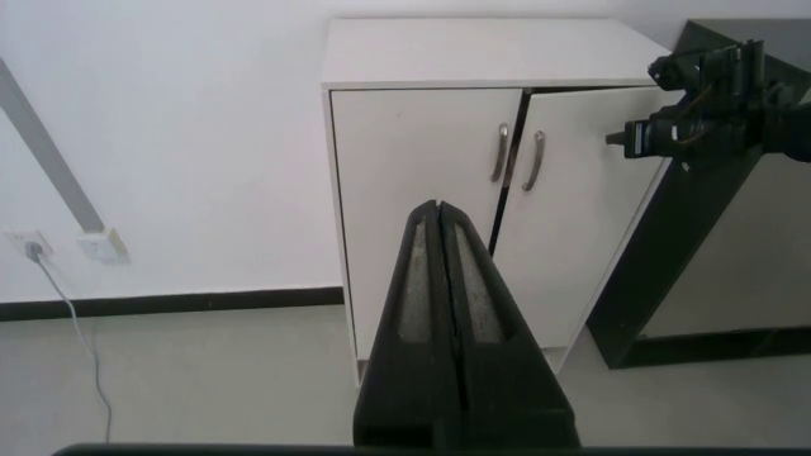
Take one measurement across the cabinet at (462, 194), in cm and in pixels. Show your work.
Physical span ≈ 48.0 cm
Endpoints: (333, 194), (649, 194)
Span in the image = 649 − 333 = 316 px
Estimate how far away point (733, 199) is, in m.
0.656
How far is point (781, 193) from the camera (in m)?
0.676
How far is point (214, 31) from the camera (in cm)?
67.2
